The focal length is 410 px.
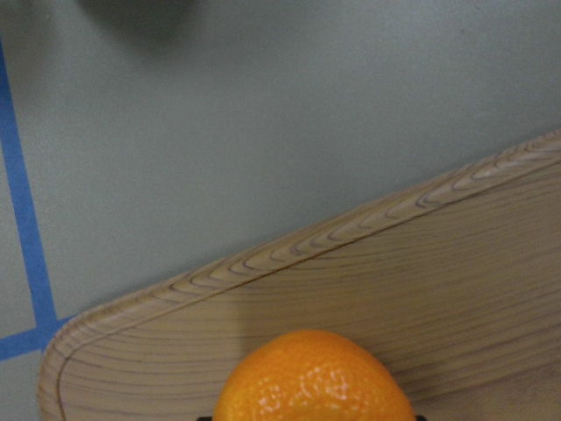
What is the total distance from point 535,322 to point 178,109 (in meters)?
0.191

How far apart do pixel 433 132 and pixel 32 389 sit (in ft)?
0.733

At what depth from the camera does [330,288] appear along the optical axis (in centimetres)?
17.7

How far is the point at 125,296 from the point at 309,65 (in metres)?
0.144

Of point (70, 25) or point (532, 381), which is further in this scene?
point (70, 25)

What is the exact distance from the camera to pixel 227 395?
14.3cm

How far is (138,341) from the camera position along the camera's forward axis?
0.176 meters

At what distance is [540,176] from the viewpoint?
0.182 m

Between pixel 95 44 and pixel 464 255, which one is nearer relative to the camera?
pixel 464 255

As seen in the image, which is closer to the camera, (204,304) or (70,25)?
(204,304)

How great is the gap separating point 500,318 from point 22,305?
21.7 cm

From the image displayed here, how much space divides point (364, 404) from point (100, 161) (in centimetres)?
16.4

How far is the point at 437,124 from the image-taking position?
0.199 meters

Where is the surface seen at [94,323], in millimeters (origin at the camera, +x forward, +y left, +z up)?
(179, 82, -48)

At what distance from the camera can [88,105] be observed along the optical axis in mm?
211

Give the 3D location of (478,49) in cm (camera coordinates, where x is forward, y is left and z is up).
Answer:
(20.5, -10.0, 8.3)

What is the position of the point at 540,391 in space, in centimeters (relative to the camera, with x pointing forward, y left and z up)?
(16.6, -10.6, -7.3)

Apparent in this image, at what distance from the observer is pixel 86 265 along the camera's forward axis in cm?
19.5

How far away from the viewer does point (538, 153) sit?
0.185 meters

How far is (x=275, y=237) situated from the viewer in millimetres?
193

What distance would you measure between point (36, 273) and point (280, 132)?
13.6cm
